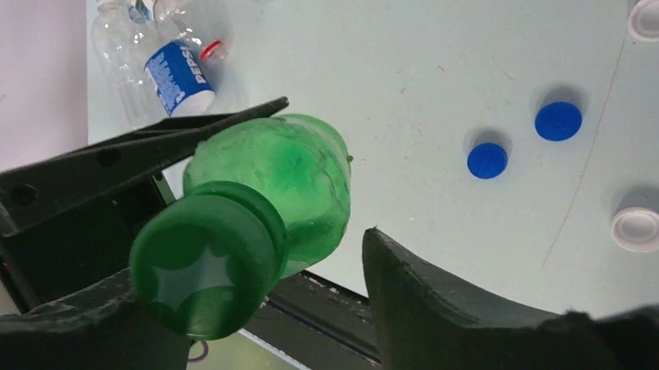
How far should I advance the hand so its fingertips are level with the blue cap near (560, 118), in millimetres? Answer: Close to 146 millimetres.
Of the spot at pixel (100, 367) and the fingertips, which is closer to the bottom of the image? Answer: The spot at pixel (100, 367) is closer to the bottom edge than the fingertips.
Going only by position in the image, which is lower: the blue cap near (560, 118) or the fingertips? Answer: In the image, the fingertips appear lower than the blue cap near (560, 118).
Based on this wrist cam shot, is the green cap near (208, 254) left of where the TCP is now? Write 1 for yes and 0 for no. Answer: 1
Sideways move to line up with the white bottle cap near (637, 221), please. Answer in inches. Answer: About 10.2 inches right, I think.
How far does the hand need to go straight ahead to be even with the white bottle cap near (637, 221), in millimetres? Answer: The white bottle cap near (637, 221) is 80 millimetres ahead.
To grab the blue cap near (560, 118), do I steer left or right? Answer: Right, as far as I can tell.
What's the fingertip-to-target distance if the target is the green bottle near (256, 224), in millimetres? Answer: Approximately 68 millimetres.
